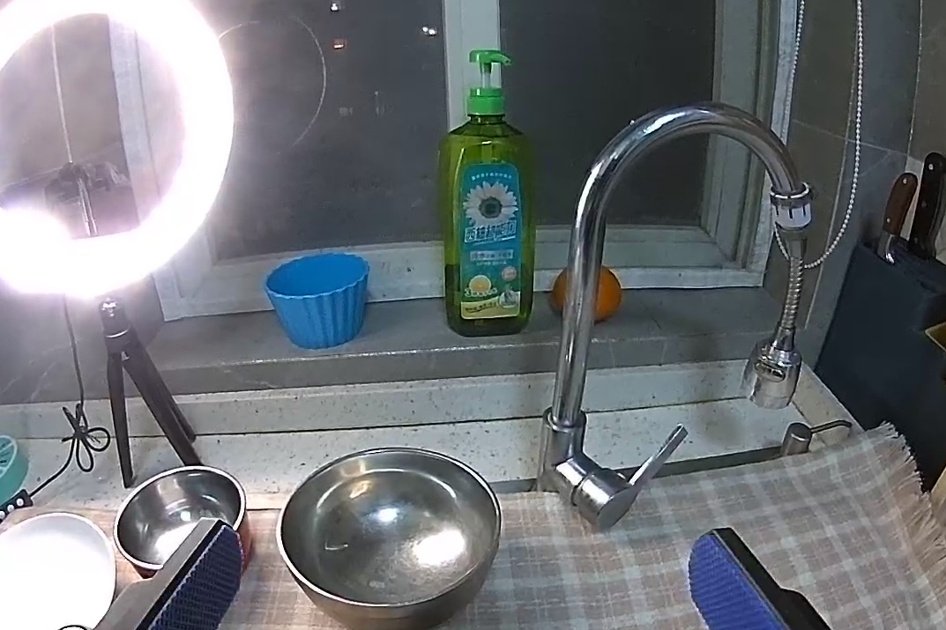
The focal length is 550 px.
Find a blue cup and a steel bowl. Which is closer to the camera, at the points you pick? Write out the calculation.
Blue cup: pixel (333, 299), depth: about 51.6 cm
Steel bowl: pixel (387, 537), depth: about 37.5 cm
Comparison: 37.5 < 51.6
Answer: steel bowl
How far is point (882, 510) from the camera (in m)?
0.392
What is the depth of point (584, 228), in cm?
33.1
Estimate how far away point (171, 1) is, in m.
0.268
